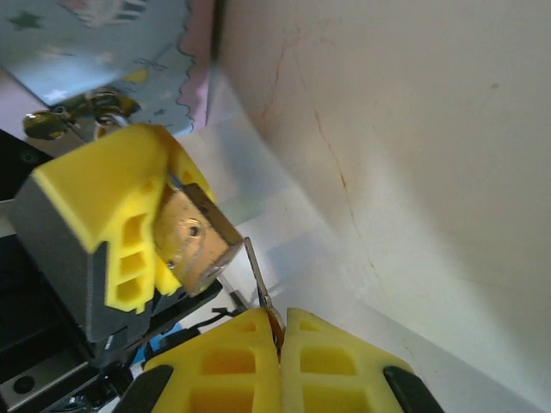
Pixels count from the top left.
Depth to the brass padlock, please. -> 11cm
